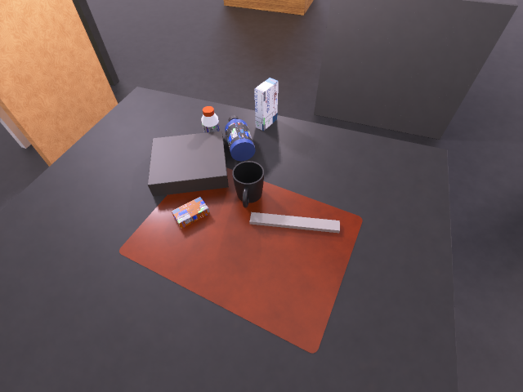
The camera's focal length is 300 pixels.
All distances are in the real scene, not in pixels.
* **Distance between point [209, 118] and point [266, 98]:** 0.166 m
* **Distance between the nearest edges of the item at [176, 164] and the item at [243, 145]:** 0.009 m
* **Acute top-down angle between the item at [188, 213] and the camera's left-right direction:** 35°
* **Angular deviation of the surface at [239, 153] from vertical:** 0°
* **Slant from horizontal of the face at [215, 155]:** 0°
